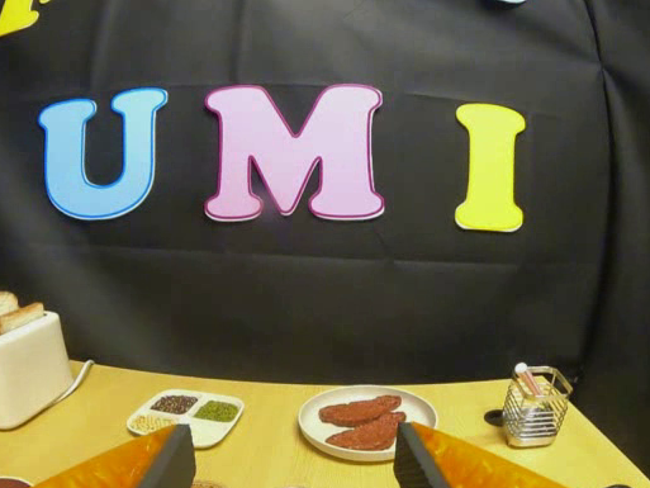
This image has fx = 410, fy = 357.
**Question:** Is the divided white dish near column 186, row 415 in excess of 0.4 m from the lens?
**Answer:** Yes.

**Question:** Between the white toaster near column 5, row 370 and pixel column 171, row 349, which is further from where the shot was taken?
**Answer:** Pixel column 171, row 349.

